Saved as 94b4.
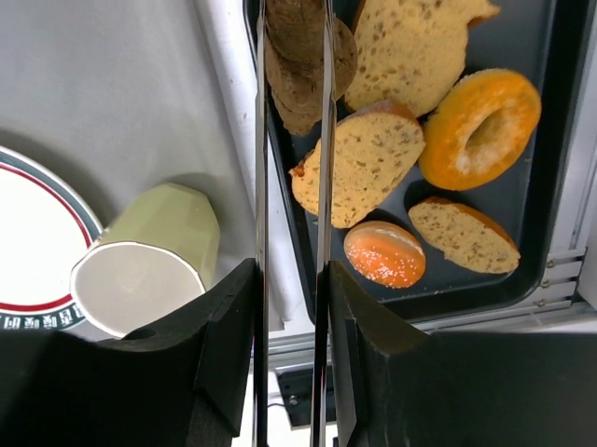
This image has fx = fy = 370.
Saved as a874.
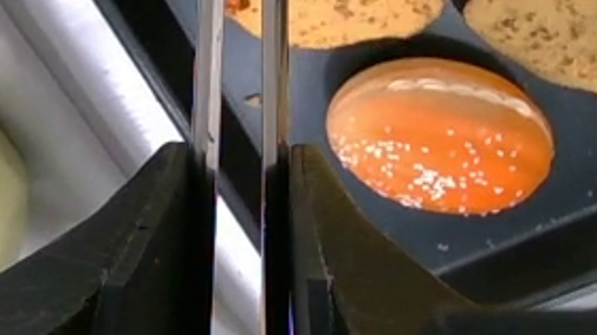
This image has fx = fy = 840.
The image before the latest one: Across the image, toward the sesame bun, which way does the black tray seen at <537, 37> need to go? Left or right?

left

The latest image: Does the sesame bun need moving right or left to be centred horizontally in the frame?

left

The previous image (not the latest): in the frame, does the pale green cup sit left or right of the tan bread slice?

left

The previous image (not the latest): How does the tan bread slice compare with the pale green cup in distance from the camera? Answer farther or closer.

farther

